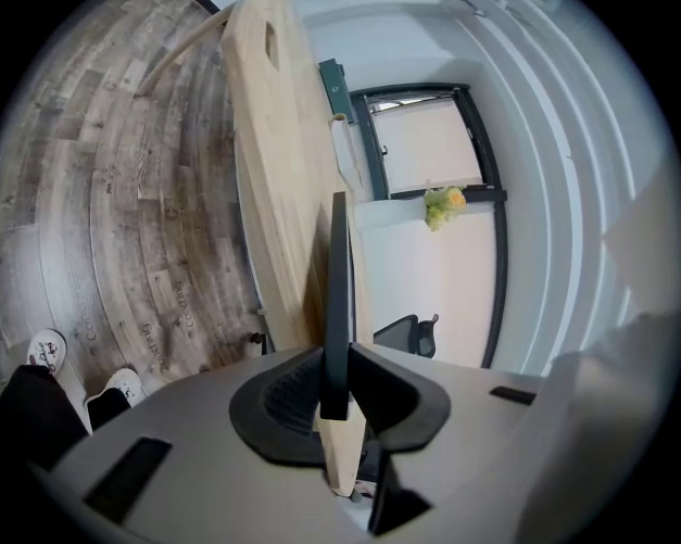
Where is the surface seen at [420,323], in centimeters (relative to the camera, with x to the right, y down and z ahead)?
(44.9, 28.6, 84.5)

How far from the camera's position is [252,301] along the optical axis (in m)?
0.99

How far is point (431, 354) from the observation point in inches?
36.67

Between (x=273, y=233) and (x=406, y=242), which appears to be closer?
(x=273, y=233)

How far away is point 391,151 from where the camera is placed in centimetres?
98.4

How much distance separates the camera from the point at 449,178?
0.91m

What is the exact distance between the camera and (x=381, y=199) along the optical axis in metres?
0.99

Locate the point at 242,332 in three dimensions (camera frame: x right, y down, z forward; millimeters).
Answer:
(-586, 369, 865)

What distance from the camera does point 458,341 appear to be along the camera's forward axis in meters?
1.15

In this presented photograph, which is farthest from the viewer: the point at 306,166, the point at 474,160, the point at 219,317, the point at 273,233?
the point at 474,160

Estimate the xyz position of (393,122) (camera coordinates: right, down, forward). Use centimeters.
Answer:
(39.9, -110.4, 92.1)

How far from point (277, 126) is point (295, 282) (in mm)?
132

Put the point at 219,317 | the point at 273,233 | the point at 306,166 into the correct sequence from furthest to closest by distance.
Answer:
1. the point at 219,317
2. the point at 306,166
3. the point at 273,233

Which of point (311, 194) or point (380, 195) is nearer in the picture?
point (311, 194)

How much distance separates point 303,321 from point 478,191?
127.0 cm

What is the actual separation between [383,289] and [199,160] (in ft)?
4.67

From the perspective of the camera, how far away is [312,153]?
0.586ft

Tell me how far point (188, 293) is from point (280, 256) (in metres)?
0.80

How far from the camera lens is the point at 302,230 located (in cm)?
13.6

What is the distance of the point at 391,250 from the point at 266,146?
1.09 meters

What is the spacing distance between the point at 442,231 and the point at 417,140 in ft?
2.23

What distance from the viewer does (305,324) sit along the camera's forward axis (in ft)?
0.43

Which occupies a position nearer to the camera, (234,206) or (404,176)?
(234,206)
